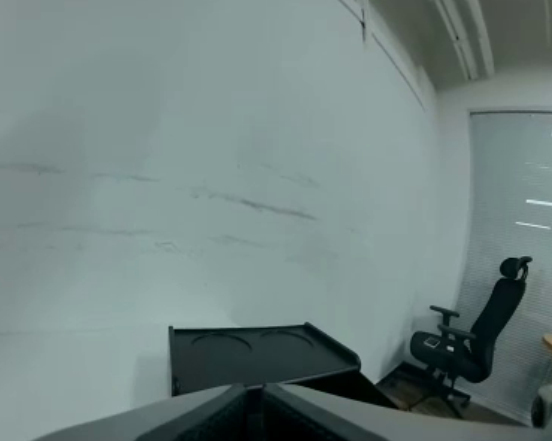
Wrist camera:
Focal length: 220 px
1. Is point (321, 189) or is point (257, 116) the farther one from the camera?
point (321, 189)
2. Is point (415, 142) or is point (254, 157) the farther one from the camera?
point (415, 142)
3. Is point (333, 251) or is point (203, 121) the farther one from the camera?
point (333, 251)
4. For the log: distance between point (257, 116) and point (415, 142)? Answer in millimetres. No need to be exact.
1240
